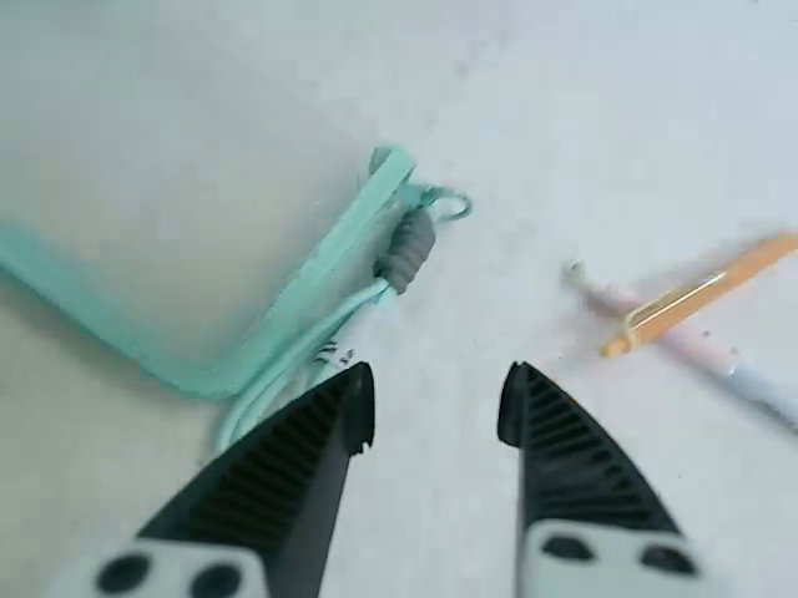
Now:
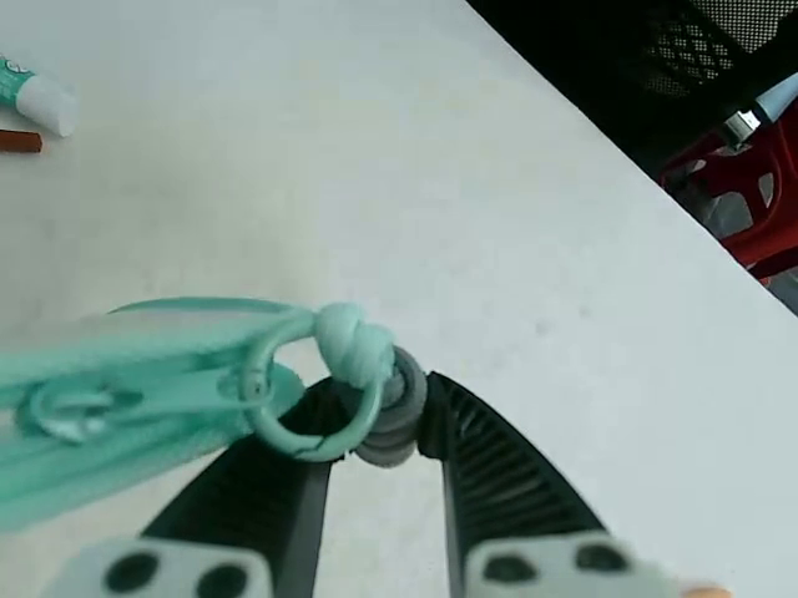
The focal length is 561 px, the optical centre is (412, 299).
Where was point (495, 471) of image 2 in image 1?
on the gripper
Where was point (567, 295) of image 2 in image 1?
[540, 20]
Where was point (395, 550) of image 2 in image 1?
[441, 351]
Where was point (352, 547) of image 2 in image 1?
[390, 363]
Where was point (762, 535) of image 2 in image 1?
out of view
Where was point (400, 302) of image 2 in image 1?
[344, 87]
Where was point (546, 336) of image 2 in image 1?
[532, 73]
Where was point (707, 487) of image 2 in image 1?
[779, 182]
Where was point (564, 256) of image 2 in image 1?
out of view
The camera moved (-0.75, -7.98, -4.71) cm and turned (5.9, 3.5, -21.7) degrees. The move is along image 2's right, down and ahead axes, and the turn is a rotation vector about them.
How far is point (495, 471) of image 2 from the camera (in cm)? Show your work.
In image 1: it moves with the camera, so can't triangulate
Depth ≈ 10.3 cm
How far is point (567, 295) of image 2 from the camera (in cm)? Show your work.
In image 1: (540, 20)
Lens distortion: small
Corrected for the turn = (540, 20) rotated by (-5.9, -3.5, 21.7) degrees = (579, 147)
Disparity in y = 147 − 295 = -148 px
Pixels from centre = 147 − 299 = -152 px
Depth = (focal length × move down − pixels from centre × move ahead) ÷ disparity = (561 × (-7.98) − (-152) × (-4.71)) ÷ (-148) = (-4476.78 − 715.92) ÷ (-148) = -5192.7 ÷ (-148) = 35.1 cm
